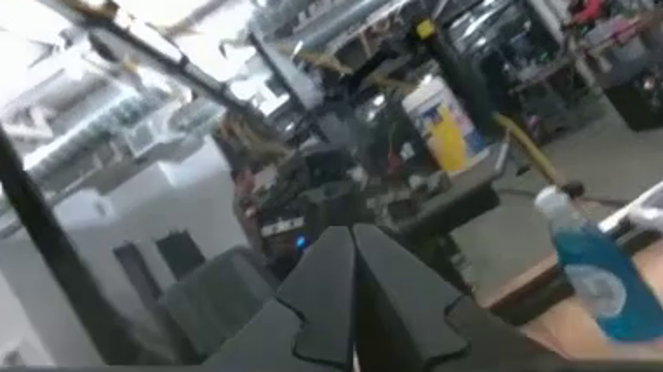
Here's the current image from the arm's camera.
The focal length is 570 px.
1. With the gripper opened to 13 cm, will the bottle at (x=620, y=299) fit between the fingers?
yes
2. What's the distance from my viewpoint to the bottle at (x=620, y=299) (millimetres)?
approx. 541 mm
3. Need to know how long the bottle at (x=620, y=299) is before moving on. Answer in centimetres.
approx. 17.0 cm
